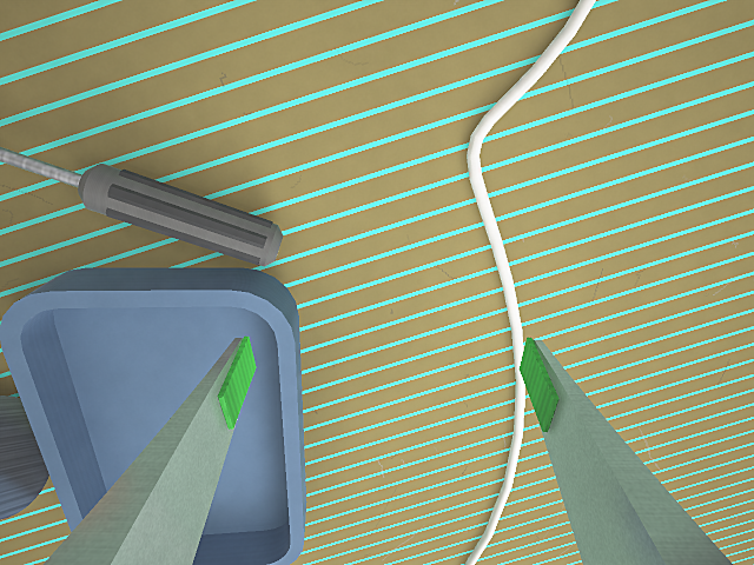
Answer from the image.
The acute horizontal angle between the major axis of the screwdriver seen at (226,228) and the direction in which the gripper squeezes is 23°.
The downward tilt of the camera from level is 66°.
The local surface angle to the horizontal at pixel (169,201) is 52°.
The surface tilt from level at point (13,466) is 90°.
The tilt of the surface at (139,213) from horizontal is 7°.
